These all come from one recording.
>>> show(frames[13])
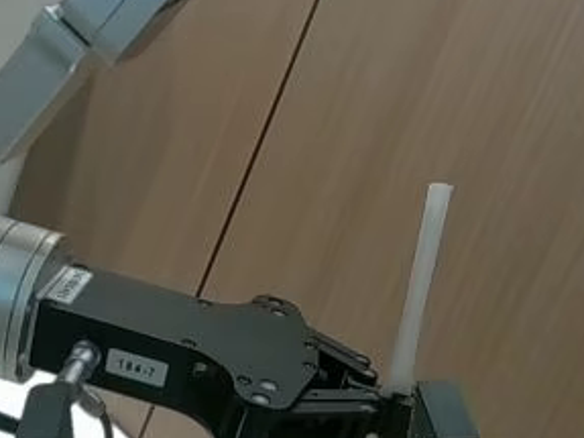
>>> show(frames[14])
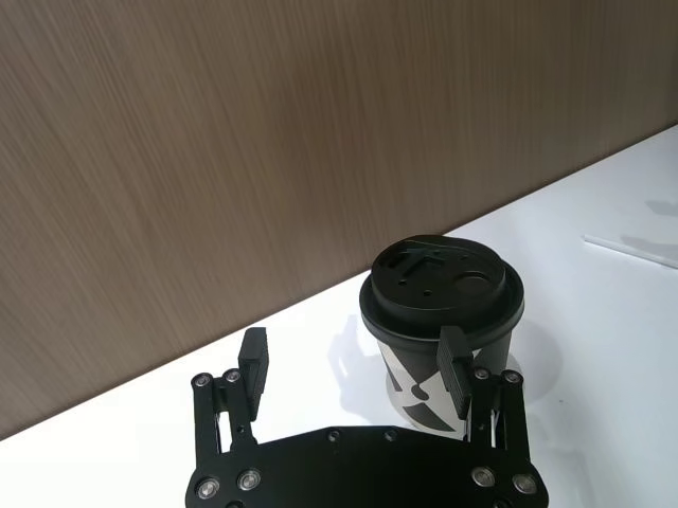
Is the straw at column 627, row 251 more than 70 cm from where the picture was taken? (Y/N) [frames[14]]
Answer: N
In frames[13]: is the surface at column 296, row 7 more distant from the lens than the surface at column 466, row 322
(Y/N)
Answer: Y
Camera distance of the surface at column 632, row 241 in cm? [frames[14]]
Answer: Depth: 36 cm.
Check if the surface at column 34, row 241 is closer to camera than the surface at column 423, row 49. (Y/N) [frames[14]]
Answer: Y
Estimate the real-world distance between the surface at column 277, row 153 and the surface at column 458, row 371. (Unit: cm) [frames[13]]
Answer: Around 29 cm.
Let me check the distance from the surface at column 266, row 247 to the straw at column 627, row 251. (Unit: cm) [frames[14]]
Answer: 31 cm
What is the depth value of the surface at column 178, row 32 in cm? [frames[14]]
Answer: Roughly 28 cm from the viewpoint.
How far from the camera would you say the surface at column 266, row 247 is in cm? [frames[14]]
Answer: It's about 38 cm away.
